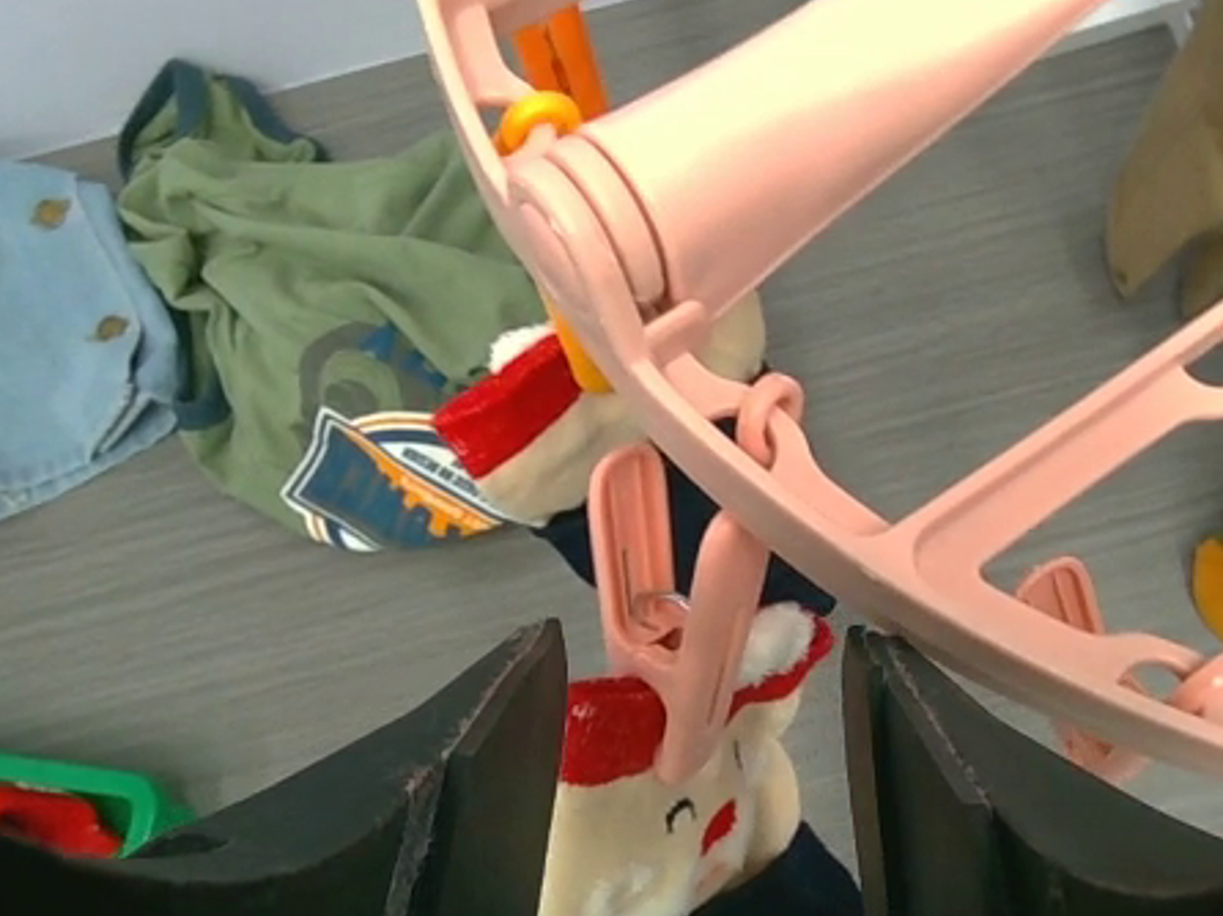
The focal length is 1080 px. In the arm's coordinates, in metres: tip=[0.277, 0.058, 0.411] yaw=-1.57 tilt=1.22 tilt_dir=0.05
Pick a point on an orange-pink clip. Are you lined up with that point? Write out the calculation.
Orange-pink clip: at (670, 640)
Going straight down, the gripper lands at: (723, 683)
Error right in the image ~ -0.010 m
Error up in the image ~ 0.009 m
Image right, in the arm's axes = (cos(yaw), sin(yaw)) = (cos(-1.57), sin(-1.57)) = (0.001, -1.000)
Image up, in the arm's axes = (-sin(yaw), cos(yaw)) = (1.000, 0.001)
Move = error right * image right + error up * image up = -0.010 * (0.001, -1.000) + 0.009 * (1.000, 0.001) = (0.009, 0.010) m
Target = tip + move = (0.277, 0.058) + (0.009, 0.010) = (0.286, 0.068) m
Length of the move = sqrt(0.009**2 + 0.010**2) = 0.013 m
Lined up (within 0.02 m)? 0.013 < 0.02, so yes
